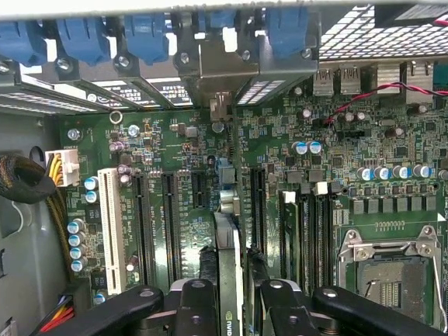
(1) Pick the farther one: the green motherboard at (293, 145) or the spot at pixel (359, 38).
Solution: green motherboard at (293, 145)
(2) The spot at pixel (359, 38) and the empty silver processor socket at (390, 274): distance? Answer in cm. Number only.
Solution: 17
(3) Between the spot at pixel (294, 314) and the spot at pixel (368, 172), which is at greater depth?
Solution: spot at pixel (368, 172)
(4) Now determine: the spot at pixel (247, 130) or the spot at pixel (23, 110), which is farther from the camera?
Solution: spot at pixel (247, 130)
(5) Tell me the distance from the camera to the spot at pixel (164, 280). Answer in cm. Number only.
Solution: 22
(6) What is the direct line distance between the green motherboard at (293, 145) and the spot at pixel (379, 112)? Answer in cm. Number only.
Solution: 6
